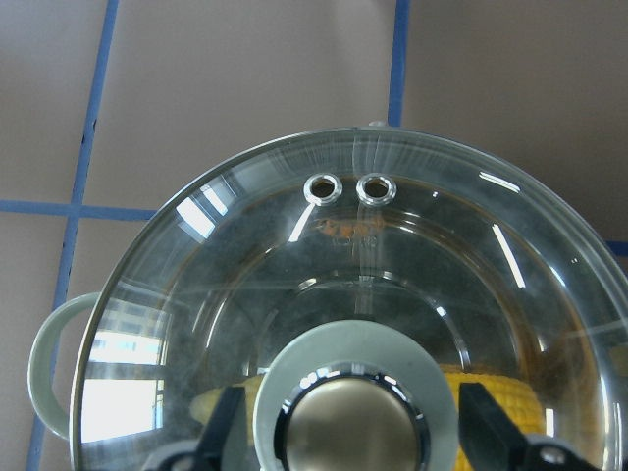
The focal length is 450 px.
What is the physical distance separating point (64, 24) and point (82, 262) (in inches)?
8.21

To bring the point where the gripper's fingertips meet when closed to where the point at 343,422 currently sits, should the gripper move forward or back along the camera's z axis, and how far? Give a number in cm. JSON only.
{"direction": "back", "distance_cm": 3.2}

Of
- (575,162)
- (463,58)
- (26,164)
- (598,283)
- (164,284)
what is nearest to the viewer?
(598,283)

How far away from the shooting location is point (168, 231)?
0.195 metres

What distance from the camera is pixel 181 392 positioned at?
20.7 centimetres

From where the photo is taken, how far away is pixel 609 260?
0.556 feet

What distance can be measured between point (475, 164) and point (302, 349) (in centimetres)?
10.3

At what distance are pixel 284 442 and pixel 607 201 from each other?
0.962ft

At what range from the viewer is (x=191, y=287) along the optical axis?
0.194 meters

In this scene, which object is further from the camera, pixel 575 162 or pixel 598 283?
pixel 575 162

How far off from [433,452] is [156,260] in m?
0.131

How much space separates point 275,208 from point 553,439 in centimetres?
14.2

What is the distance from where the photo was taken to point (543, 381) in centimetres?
17.8

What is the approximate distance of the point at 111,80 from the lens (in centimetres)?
37.2

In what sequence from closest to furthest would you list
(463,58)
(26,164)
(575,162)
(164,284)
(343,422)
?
(343,422) → (164,284) → (575,162) → (463,58) → (26,164)

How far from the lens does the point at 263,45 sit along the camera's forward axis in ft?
1.191

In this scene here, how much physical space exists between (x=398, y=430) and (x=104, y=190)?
31.2cm

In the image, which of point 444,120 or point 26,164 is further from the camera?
point 26,164

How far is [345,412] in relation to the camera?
0.421 feet

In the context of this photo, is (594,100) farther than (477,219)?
Yes

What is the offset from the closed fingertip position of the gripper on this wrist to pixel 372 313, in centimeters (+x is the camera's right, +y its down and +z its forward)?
(1.1, -2.6, 3.1)

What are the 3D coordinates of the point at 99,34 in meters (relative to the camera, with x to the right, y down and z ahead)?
(-0.186, -0.167, 0.381)

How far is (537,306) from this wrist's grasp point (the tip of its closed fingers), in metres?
0.084

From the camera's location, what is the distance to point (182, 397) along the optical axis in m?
0.208

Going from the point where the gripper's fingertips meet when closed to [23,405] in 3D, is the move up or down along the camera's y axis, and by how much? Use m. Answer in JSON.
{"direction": "down", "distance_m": 0.069}

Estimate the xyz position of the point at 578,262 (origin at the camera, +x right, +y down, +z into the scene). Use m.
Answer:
(0.099, 0.012, 0.174)

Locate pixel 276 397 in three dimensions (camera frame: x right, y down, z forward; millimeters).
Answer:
(-14, 51, 141)
